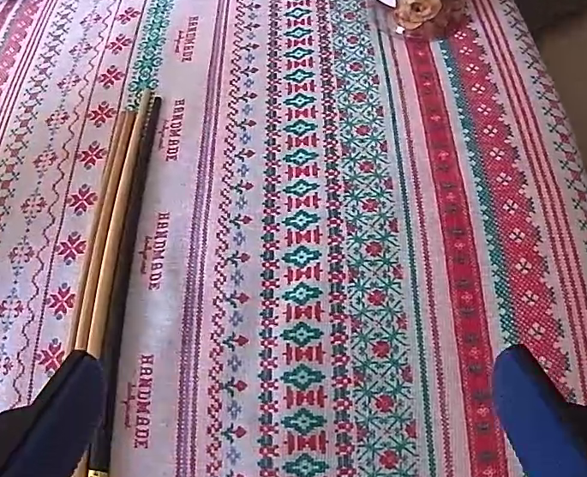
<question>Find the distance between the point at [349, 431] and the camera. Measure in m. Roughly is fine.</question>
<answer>0.19</answer>
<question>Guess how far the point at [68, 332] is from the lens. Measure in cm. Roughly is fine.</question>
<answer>22</answer>
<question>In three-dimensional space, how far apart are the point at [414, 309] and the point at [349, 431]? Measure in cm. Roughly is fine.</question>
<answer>6</answer>
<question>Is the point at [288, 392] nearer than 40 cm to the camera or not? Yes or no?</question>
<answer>Yes</answer>
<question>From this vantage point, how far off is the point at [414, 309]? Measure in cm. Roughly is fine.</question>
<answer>21</answer>
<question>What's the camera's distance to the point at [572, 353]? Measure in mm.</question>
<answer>185</answer>
